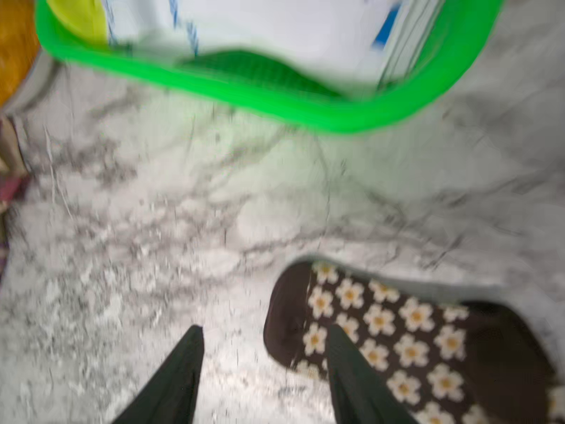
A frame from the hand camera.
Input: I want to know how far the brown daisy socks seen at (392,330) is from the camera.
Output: 7.9 in
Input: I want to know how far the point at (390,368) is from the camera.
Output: 7.7 in
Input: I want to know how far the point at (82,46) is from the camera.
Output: 8.6 in
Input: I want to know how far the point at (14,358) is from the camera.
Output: 11.7 in
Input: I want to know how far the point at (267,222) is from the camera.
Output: 9.5 in
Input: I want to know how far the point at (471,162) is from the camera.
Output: 8.1 in
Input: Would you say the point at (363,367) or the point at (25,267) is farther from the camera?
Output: the point at (25,267)
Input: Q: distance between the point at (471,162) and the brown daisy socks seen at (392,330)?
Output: 5.6 in
